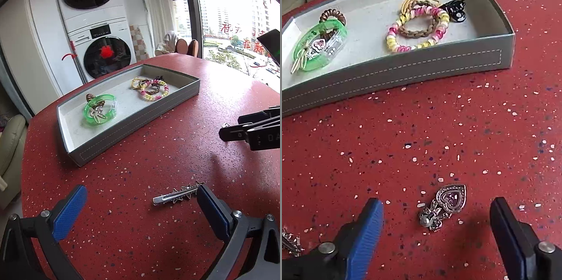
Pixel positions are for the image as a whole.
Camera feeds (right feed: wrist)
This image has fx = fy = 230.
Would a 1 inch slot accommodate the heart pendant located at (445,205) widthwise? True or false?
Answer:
True
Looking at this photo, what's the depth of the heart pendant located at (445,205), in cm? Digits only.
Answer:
13.2
